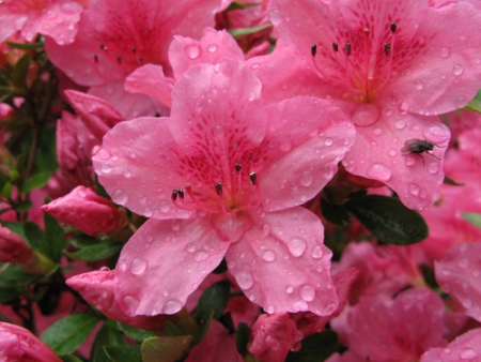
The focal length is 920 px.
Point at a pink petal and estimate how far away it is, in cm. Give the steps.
Position in the image: (166, 265)
Endpoints: (118, 302), (212, 228)
Span in the image = √((212 − 118)² + (302 − 228)²) = 120 px
Real span ≈ 2.4 cm
Depth = focal length × real span ÷ span in the image = 920 × 2.4 ÷ 120 = 18.4 cm
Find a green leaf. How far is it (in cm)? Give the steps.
Position in the image: (388, 219)
Endpoints: (347, 201), (427, 236)
Span in the image = √((427 − 347)² + (236 − 201)²) = 87 px
Real span ≈ 2.0 cm
Depth = focal length × real span ÷ span in the image = 920 × 2.0 ÷ 87 = 21.1 cm
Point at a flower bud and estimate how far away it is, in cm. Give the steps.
Position in the image: (86, 211)
Endpoints: (44, 205), (124, 221)
Span in the image = √((124 − 44)² + (221 − 205)²) = 82 px
Real span ≈ 1.7 cm
Depth = focal length × real span ÷ span in the image = 920 × 1.7 ÷ 82 = 19.1 cm
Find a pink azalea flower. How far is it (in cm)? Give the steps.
Position in the image: (226, 194)
Endpoints: (161, 312), (275, 104)
Span in the image = √((275 − 161)² + (312 − 104)²) = 237 px
Real span ≈ 4.8 cm
Depth = focal length × real span ÷ span in the image = 920 × 4.8 ÷ 237 = 18.6 cm
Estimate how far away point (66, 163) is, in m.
0.221
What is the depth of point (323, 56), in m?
0.199
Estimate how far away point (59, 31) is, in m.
0.221
